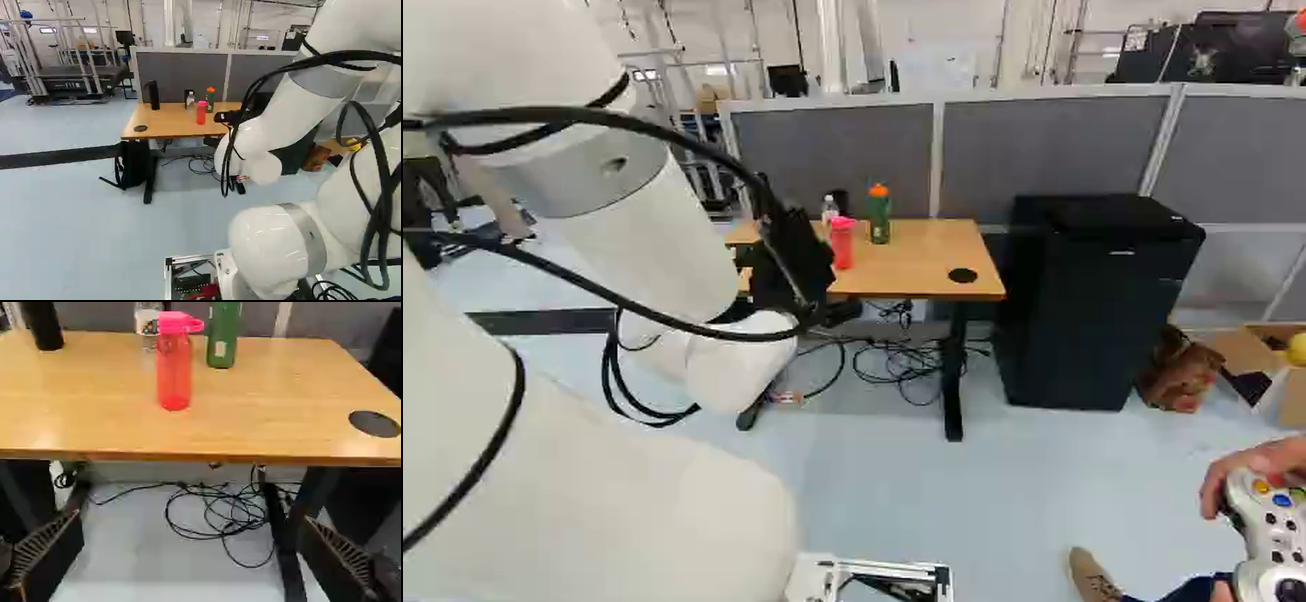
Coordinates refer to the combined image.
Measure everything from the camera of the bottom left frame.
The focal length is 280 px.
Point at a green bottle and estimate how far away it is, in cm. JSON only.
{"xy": [225, 326], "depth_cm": 64.7}
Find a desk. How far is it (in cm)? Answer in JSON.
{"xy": [88, 418], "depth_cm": 52.9}
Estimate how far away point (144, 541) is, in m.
1.08
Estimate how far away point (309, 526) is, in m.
0.18
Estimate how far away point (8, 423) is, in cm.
50.8
